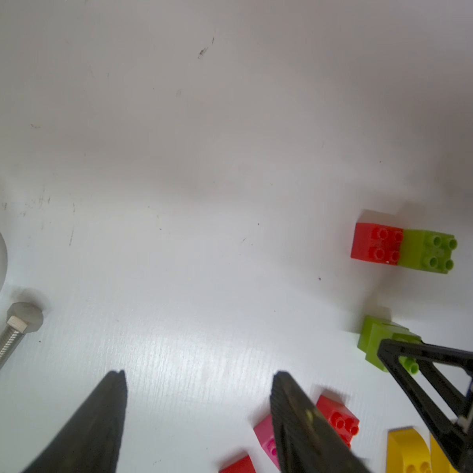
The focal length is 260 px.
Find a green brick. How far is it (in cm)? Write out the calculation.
Pixel: (427, 247)
Edges: (424, 270), (431, 231)
Span in pixels = √((431 − 424)² + (270 − 231)²) = 40 px
True span ≈ 3.2 cm
Distance = focal length × true span ÷ span in pixels = 260 × 3.2 ÷ 40 = 20.8 cm
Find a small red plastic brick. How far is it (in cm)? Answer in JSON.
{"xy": [377, 240], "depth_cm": 23.5}
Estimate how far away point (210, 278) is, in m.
0.23
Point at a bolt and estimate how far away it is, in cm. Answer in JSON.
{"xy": [25, 316], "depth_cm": 18.8}
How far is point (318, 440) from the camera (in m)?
0.06
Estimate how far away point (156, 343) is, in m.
0.22
